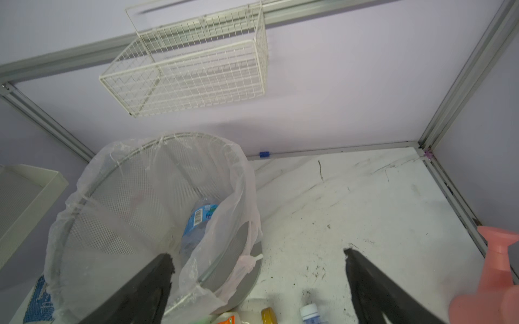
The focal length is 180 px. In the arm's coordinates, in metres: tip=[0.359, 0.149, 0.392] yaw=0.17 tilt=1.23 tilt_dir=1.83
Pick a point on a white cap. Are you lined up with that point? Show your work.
White cap: at (309, 311)
Going straight down, the gripper lands at: (298, 318)
Offset right in the picture: about 0.023 m
Offset up in the picture: about 0.007 m
Picture right, in the arm's axes = (cos(yaw), sin(yaw)) = (cos(0.17), sin(0.17)) = (0.986, 0.169)
Picture up, in the arm's axes = (-sin(yaw), cos(yaw)) = (-0.169, 0.986)
Move = offset right * picture right + offset up * picture up = 0.023 * (0.986, 0.169) + 0.007 * (-0.169, 0.986) = (0.021, 0.011) m
Goal = tip + move = (0.359, 0.149) + (0.021, 0.011) = (0.380, 0.160) m
Length of the move = sqrt(0.021^2 + 0.011^2) = 0.024 m
Lined up (within 0.02 m)? 0.024 >= 0.02, so no
